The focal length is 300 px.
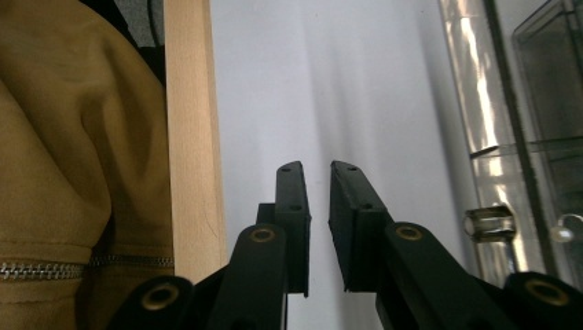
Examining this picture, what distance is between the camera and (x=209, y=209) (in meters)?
0.194

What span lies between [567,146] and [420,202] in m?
0.079

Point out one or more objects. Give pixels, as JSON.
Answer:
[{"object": "small clear knob", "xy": [490, 224]}]

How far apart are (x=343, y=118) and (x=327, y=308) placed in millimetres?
110

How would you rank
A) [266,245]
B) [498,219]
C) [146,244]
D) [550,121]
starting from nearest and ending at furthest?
[266,245] → [498,219] → [550,121] → [146,244]

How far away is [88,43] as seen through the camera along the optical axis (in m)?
0.219

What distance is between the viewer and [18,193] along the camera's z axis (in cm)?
13.1

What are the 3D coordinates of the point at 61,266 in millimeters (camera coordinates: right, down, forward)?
(-104, 46, 134)

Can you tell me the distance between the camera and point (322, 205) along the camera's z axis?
175 millimetres

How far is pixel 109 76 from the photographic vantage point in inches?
7.89

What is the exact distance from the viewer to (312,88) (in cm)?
18.5

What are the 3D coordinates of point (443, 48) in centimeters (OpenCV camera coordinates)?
(9.5, -7.3, 18.6)

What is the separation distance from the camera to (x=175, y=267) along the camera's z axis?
0.189m

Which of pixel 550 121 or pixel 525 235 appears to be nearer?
pixel 525 235

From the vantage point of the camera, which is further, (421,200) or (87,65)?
(87,65)

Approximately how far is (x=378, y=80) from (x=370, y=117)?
0.080ft

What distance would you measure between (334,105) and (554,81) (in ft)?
0.381

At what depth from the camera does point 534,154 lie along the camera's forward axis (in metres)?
0.176
